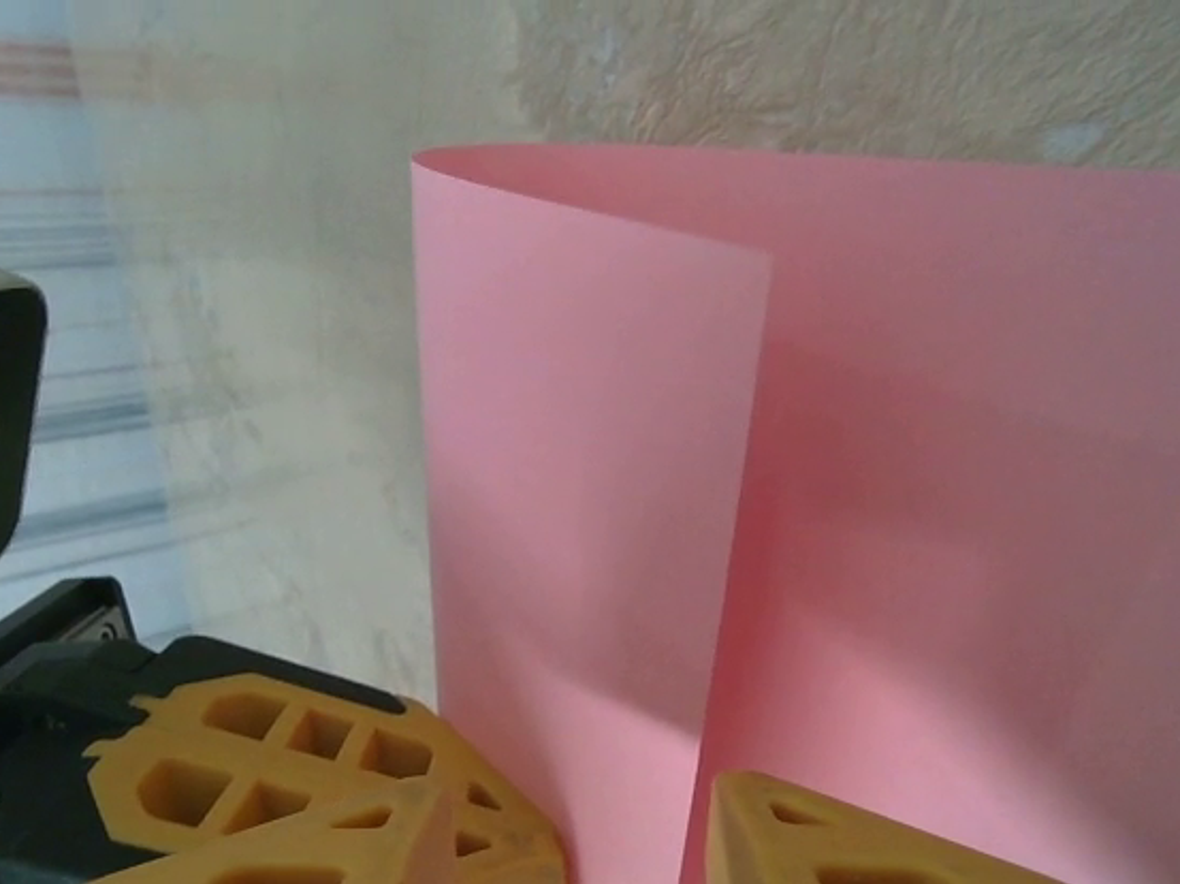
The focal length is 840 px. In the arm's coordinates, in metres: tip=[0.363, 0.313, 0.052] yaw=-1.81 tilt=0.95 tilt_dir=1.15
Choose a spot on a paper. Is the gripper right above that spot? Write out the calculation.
Paper: at (846, 470)
Spot straight below the gripper: (677, 766)
Error right in the picture ≈ 0.005 m
Error up in the picture ≈ 0.035 m
Picture right, in the arm's axes = (cos(yaw), sin(yaw)) = (cos(-1.81), sin(-1.81)) = (-0.237, -0.972)
Picture up, in the arm's axes = (-sin(yaw), cos(yaw)) = (0.972, -0.237)
Move = error right × picture right + error up × picture up = 0.005 × (-0.237, -0.972) + 0.035 × (0.972, -0.237) = (0.033, -0.013) m
Goal = tip + move = (0.363, 0.313) + (0.033, -0.013) = (0.396, 0.300) m
Length of the move = √(0.033² + (-0.013)²) = 0.035 m
Lined up (within 0.02 m)? 0.035 ≥ 0.02, so no
